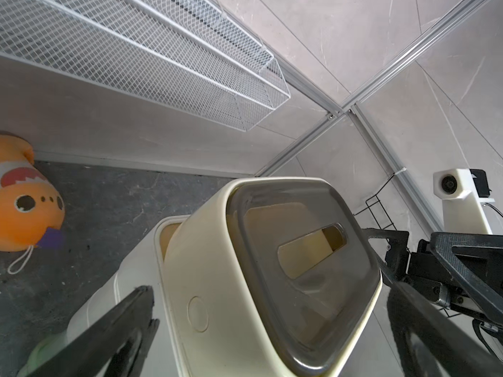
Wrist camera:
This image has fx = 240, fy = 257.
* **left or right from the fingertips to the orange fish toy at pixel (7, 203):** Left.
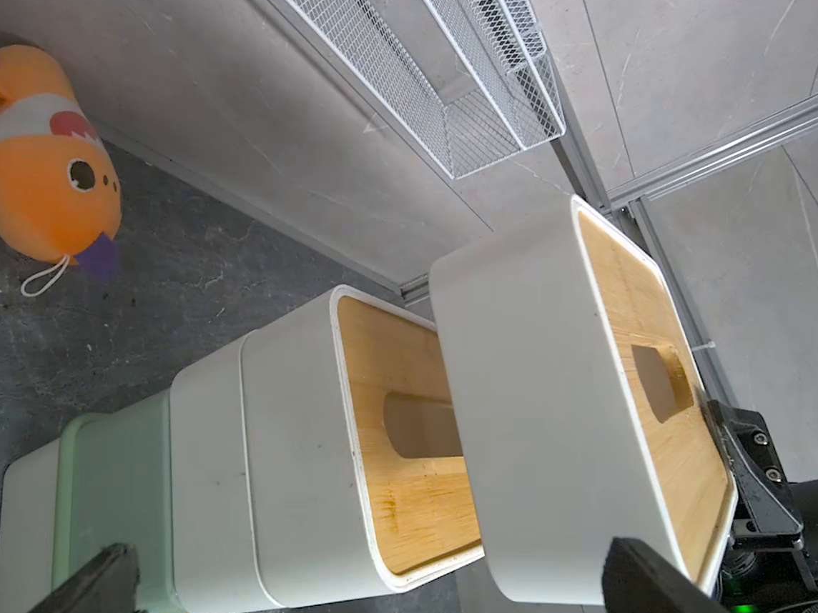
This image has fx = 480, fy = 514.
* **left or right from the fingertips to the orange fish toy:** Left.
